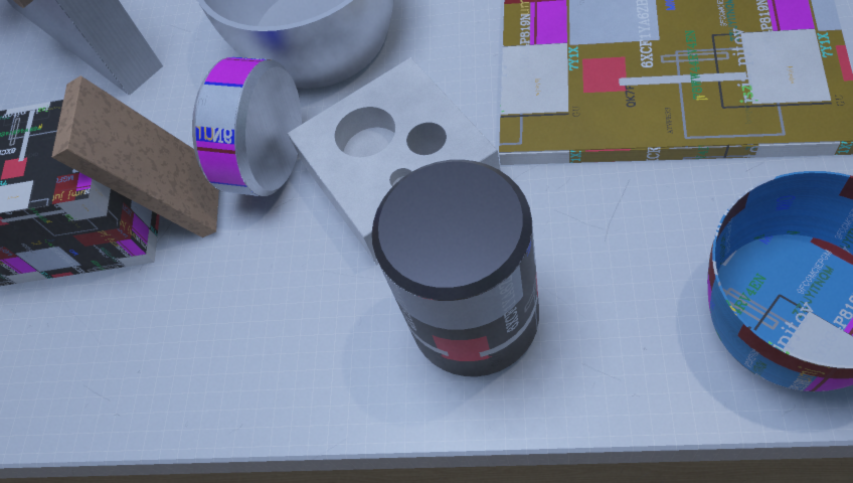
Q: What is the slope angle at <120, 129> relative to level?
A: About 68°.
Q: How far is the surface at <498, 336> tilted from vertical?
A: About 0°.
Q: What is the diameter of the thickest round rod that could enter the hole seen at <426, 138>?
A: About 2.5 centimetres.
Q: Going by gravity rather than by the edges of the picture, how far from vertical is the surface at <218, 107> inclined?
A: About 68°.
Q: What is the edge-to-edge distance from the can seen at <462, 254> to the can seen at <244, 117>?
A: About 11.2 centimetres.
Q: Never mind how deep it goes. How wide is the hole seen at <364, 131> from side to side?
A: About 3.9 centimetres.
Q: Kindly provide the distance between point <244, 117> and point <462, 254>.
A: About 17.6 centimetres.
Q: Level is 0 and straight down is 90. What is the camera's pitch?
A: About 60°.
